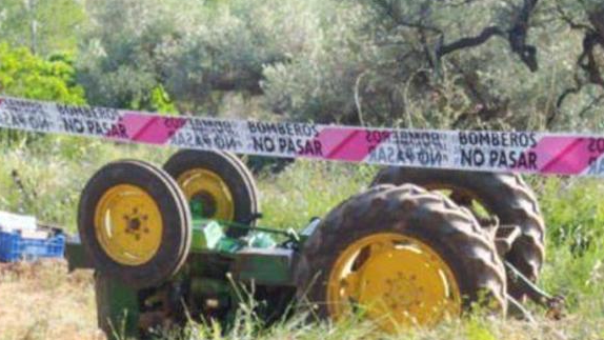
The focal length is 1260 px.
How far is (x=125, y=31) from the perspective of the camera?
3588cm

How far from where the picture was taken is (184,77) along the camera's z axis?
99.9 ft

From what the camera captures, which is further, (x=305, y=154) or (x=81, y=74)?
(x=81, y=74)

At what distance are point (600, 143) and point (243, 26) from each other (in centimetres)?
2302

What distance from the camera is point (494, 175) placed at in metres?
7.71

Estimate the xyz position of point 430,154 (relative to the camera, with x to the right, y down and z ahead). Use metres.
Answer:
(0.82, -0.10, 8.00)

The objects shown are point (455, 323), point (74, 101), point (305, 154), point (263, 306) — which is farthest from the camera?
point (74, 101)

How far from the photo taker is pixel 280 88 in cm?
2217

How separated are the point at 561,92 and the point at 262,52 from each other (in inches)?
506

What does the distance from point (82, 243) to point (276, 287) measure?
111 cm

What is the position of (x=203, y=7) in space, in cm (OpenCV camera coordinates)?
(-300, -494, 3834)

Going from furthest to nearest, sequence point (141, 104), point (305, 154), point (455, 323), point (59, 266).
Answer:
point (141, 104) → point (59, 266) → point (305, 154) → point (455, 323)

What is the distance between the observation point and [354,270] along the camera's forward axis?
645 centimetres

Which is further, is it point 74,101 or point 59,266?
point 74,101

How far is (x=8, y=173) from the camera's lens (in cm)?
1394

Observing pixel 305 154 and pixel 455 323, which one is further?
pixel 305 154

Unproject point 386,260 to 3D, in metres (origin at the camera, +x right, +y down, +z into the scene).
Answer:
(0.42, 0.45, 6.25)

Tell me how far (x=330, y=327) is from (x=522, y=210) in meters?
2.04

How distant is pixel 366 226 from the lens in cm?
622

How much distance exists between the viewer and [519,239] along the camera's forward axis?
295 inches

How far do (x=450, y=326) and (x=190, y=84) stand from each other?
24780 millimetres

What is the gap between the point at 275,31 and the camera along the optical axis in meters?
29.7

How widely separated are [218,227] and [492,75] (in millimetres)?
11714
